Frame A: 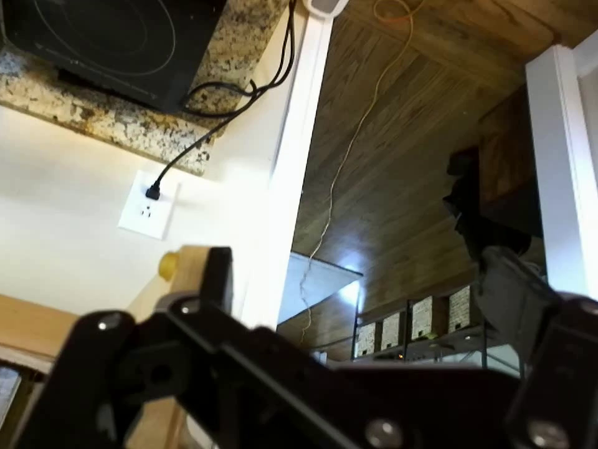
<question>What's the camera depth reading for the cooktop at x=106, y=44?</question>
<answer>0.69 meters</answer>
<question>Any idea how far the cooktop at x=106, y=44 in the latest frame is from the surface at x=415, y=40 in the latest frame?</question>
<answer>1.43 meters</answer>
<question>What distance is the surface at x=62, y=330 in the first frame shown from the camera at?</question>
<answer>0.42 meters</answer>
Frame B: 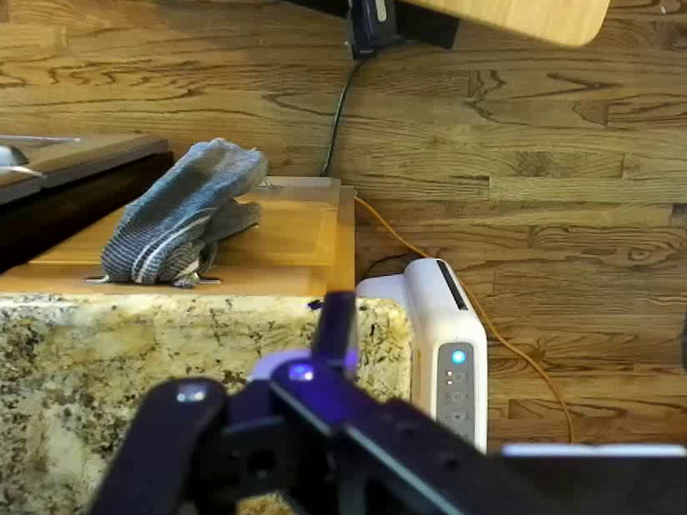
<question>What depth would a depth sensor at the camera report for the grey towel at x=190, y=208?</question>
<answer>0.66 meters</answer>
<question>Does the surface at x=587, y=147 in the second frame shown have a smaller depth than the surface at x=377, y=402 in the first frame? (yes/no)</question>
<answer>No</answer>
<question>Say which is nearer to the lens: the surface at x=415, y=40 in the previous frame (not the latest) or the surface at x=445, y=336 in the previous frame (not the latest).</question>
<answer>The surface at x=415, y=40 in the previous frame (not the latest)</answer>
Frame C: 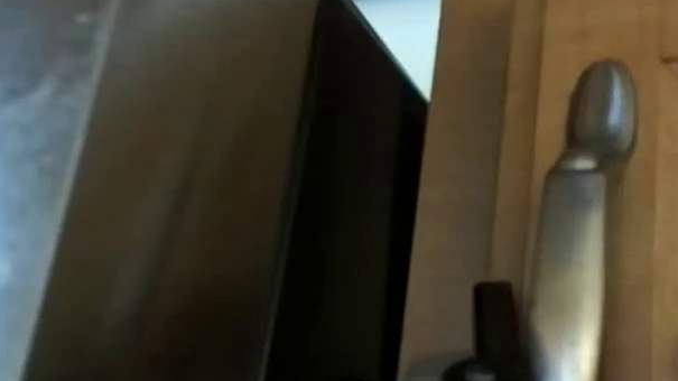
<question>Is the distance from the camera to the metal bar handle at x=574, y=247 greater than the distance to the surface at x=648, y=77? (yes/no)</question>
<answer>No</answer>
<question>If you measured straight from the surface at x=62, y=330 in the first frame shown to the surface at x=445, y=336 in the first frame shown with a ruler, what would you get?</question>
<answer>2.76 meters</answer>
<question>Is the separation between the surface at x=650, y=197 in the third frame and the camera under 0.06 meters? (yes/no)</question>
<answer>No</answer>
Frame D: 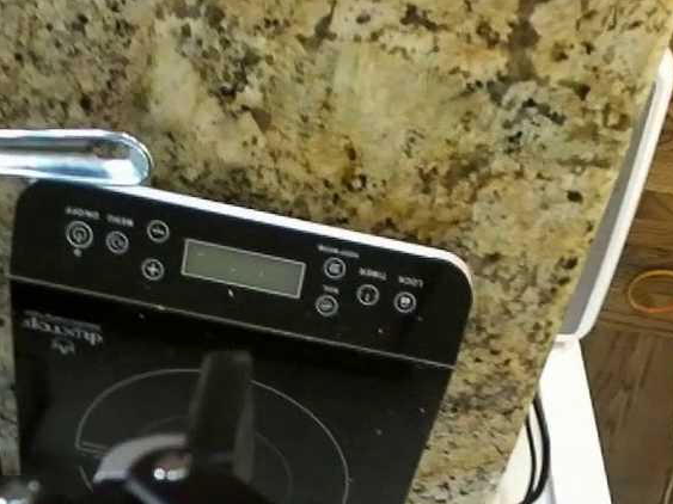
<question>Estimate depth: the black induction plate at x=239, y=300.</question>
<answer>0.56 meters</answer>
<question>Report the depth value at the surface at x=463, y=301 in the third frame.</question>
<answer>0.18 meters</answer>
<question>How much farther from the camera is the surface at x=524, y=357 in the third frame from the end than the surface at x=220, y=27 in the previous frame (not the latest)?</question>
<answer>1.42 meters</answer>
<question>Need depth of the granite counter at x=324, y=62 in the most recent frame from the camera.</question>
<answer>0.53 meters</answer>
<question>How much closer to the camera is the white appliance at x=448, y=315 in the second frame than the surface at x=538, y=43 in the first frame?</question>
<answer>0.72 meters</answer>
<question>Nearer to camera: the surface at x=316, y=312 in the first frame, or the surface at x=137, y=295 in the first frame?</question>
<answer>The surface at x=137, y=295 in the first frame</answer>
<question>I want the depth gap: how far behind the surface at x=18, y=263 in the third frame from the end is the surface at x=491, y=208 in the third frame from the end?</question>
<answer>0.77 meters</answer>
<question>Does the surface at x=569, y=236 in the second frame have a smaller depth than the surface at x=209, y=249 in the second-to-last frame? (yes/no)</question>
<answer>No</answer>
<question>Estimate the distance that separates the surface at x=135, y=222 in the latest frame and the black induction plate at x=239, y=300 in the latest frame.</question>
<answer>0.08 meters</answer>
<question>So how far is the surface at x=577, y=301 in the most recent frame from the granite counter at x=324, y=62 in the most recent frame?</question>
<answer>0.67 meters</answer>
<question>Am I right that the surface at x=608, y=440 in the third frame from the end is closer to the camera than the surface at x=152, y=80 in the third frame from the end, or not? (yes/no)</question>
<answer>No</answer>
